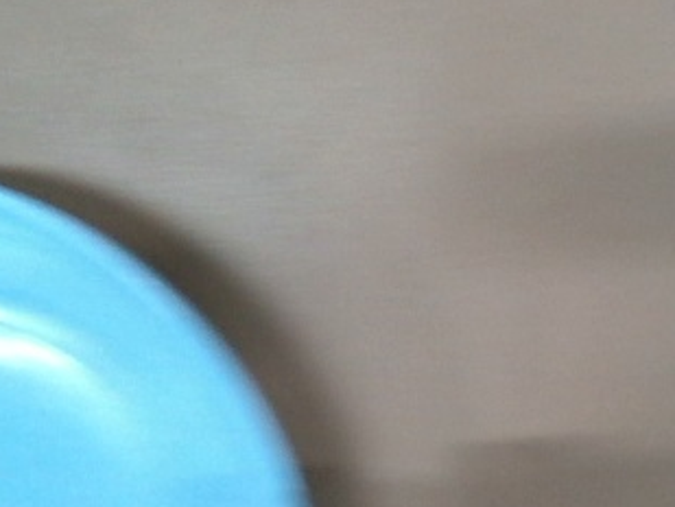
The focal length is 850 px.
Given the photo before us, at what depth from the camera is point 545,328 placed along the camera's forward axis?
201 millimetres

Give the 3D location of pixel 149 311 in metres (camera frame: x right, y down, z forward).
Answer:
(-0.044, 0.014, 0.206)

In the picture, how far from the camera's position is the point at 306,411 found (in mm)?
215

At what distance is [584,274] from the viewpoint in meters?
0.198

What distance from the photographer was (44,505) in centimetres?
22.8

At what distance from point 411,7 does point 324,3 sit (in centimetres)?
2.1

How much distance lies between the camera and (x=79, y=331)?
219mm

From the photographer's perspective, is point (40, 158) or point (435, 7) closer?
point (435, 7)

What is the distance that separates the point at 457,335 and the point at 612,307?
38 millimetres

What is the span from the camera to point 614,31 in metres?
0.193

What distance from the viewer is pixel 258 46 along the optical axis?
0.210 meters

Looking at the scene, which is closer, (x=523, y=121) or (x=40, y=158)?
(x=523, y=121)

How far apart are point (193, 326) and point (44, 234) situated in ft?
0.140

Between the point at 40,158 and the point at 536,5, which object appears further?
the point at 40,158

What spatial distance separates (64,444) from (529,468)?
120 mm

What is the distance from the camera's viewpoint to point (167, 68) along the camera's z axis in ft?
0.706

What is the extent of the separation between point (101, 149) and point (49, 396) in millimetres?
64

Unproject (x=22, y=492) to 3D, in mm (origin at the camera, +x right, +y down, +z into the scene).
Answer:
(-83, 64, 229)

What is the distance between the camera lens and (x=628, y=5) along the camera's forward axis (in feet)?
0.630

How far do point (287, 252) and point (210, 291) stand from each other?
22 mm

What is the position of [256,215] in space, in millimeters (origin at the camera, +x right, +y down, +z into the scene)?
(-19, -9, 214)
